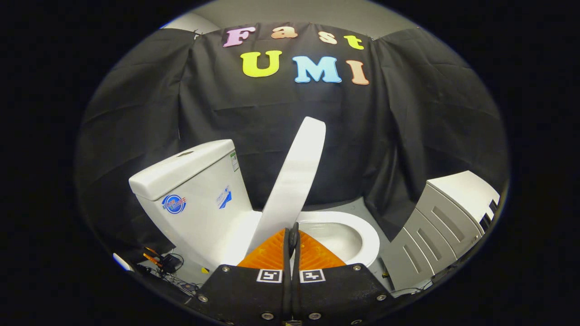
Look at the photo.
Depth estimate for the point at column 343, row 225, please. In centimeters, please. I'd say 43.5 cm.
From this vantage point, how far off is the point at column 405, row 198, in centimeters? Depth: 85.8 cm.
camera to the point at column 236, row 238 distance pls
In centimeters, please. Approximately 38.1 cm.
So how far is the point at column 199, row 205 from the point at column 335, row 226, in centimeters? Somewhere around 40.6 cm.
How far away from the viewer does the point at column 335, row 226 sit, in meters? Its depth is about 0.446 m.
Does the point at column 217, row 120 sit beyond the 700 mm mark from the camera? yes
